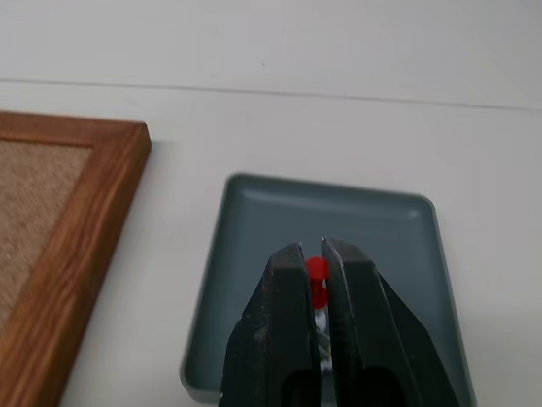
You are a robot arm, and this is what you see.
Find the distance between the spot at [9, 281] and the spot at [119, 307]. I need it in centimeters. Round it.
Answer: 4 centimeters
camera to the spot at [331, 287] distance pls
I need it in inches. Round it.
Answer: 3 inches
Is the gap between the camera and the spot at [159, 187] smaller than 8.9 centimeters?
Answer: No
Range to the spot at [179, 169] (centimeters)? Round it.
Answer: 19 centimeters
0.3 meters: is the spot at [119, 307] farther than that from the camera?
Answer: No
